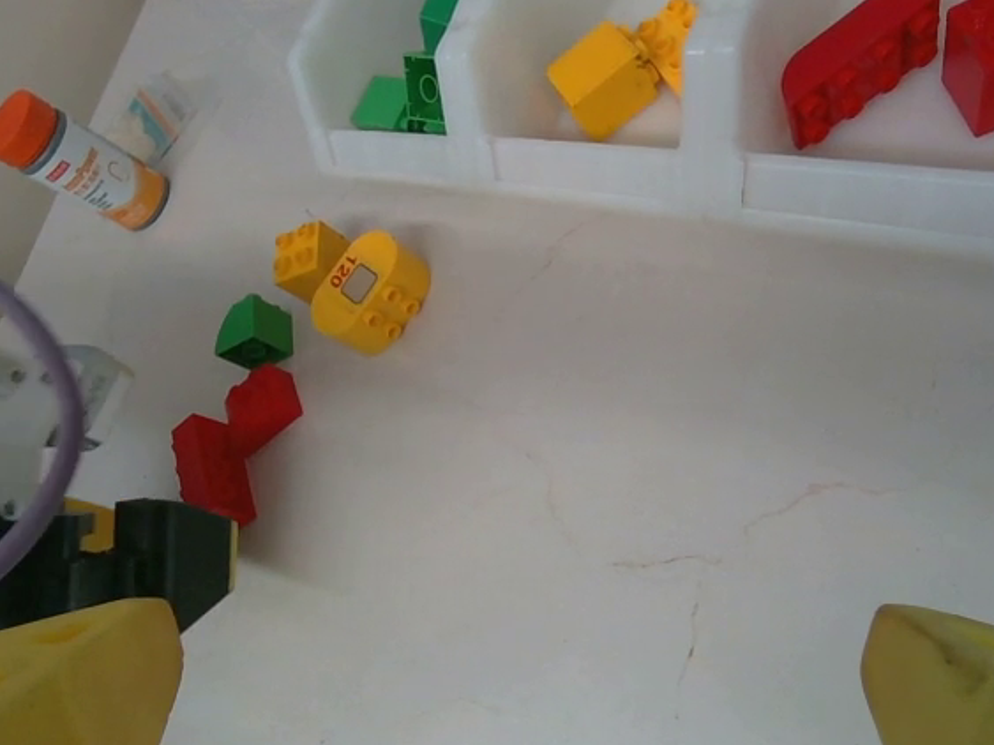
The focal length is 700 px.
required jaw opening for the small green brick at (x=255, y=331): 1.6 in
nearer to lens (the white tray at (x=587, y=173) / the small green brick at (x=255, y=331)): the white tray
line length the white tray at (x=587, y=173) to the orange-capped bottle at (x=75, y=161): 15.5 in
depth to the orange-capped bottle at (x=75, y=161): 19.0 in
